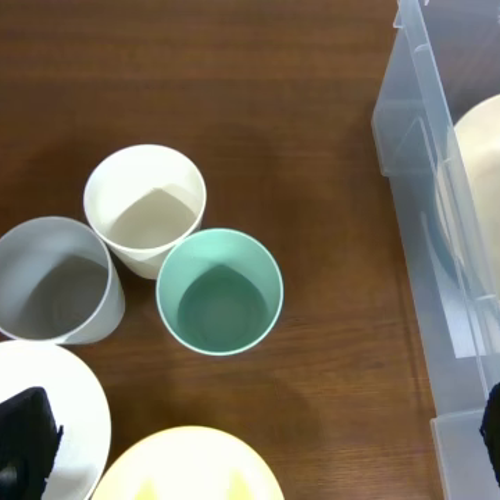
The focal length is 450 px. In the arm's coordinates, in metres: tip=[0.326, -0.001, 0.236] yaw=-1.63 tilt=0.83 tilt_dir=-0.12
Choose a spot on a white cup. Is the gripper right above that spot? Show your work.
White cup: pixel (145, 186)
Spot straight below the gripper: (248, 420)
Error right in the image ≈ -0.082 m
Error up in the image ≈ 0.159 m
Image right, in the arm's axes = (cos(yaw), sin(yaw)) = (cos(-1.63), sin(-1.63)) = (-0.059, -0.998)
Image up, in the arm's axes = (-sin(yaw), cos(yaw)) = (0.998, -0.059)
Move = error right · image right + error up · image up = -0.082 · (-0.059, -0.998) + 0.159 · (0.998, -0.059) = (0.164, 0.072) m
Target = tip + move = (0.326, -0.001) + (0.164, 0.072) = (0.490, 0.071) m
Distance to move = √(0.164² + 0.072²) = 0.179 m
Lined up (within 0.02 m)? 0.179 ≥ 0.02, so no
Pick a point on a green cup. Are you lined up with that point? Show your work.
Green cup: pixel (220, 282)
Spot straight below the gripper: (248, 420)
Error right in the image ≈ -0.025 m
Error up in the image ≈ 0.100 m
Image right, in the arm's axes = (cos(yaw), sin(yaw)) = (cos(-1.63), sin(-1.63)) = (-0.059, -0.998)
Image up, in the arm's axes = (-sin(yaw), cos(yaw)) = (0.998, -0.059)
Move = error right · image right + error up · image up = -0.025 · (-0.059, -0.998) + 0.100 · (0.998, -0.059) = (0.101, 0.019) m
Target = tip + move = (0.326, -0.001) + (0.101, 0.019) = (0.427, 0.018) m
Distance to move = √(0.101² + 0.019²) = 0.103 m
Lined up (within 0.02 m)? 0.103 ≥ 0.02, so no
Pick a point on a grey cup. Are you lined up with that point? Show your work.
Grey cup: pixel (49, 289)
Spot straight below the gripper: (248, 420)
Error right in the image ≈ -0.148 m
Error up in the image ≈ 0.086 m
Image right, in the arm's axes = (cos(yaw), sin(yaw)) = (cos(-1.63), sin(-1.63)) = (-0.059, -0.998)
Image up, in the arm's axes = (-sin(yaw), cos(yaw)) = (0.998, -0.059)
Move = error right · image right + error up · image up = -0.148 · (-0.059, -0.998) + 0.086 · (0.998, -0.059) = (0.095, 0.143) m
Target = tip + move = (0.326, -0.001) + (0.095, 0.143) = (0.421, 0.142) m
Distance to move = √(0.095² + 0.143²) = 0.172 m
Lined up (within 0.02 m)? 0.172 ≥ 0.02, so no
